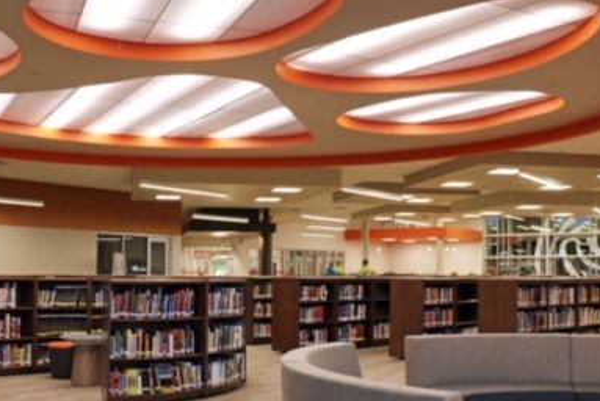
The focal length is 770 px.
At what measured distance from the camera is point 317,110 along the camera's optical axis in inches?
364

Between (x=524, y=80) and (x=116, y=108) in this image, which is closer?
(x=524, y=80)

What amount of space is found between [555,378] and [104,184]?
38.3 feet

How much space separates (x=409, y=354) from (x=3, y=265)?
11.4 metres

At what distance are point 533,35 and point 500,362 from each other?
306cm

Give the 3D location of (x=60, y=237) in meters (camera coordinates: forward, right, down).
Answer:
(16.93, -5.34, 0.82)

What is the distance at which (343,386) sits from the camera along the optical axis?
4.35 metres

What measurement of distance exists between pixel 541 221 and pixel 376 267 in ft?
24.0

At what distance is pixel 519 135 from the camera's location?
10.9 m

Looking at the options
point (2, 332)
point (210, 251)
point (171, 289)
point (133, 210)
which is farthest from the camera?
point (210, 251)

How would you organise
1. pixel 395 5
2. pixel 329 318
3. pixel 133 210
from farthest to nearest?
pixel 133 210 → pixel 329 318 → pixel 395 5

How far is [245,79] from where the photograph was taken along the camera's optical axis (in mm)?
7929

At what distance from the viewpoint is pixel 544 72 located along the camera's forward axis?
24.8ft

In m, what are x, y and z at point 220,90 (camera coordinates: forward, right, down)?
(9.02, -0.93, -1.28)

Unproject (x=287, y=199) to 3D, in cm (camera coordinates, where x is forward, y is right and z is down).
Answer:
(1830, -30, -1)

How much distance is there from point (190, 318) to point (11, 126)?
4139mm

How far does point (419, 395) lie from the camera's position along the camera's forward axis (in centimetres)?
402

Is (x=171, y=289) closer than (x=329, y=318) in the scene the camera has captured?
Yes

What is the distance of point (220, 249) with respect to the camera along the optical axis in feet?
97.1

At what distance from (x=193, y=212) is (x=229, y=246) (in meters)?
7.29

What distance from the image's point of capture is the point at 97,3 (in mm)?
6168

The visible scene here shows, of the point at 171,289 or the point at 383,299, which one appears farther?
the point at 383,299

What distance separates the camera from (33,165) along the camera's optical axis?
1361 cm
